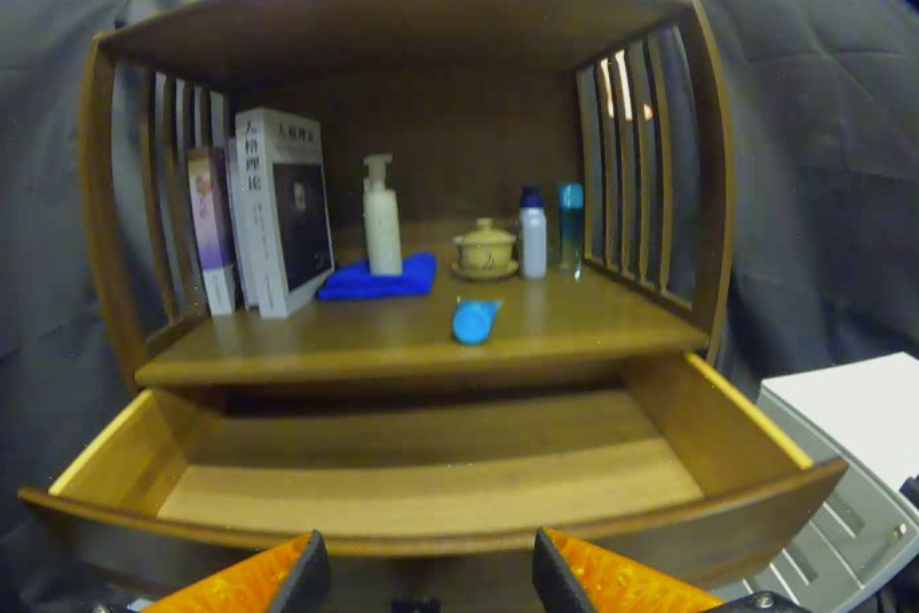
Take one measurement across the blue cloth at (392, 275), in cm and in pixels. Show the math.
Physical size: about 13.2 cm
Edges: (326, 282), (434, 272)
Size in pixels = sqrt((434 - 326)^2 + (282 - 272)^2) = 108 px
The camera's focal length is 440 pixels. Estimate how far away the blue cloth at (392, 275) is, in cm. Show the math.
Distance = focal length * physical size / size in pixels = 440 * 13.2 / 108 = 53.8 cm
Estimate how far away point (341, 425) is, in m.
0.443
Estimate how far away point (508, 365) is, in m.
0.329
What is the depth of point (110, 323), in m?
0.315
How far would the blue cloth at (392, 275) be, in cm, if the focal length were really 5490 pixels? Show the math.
Distance = focal length * physical size / size in pixels = 5490 * 13.2 / 108 = 671.0 cm
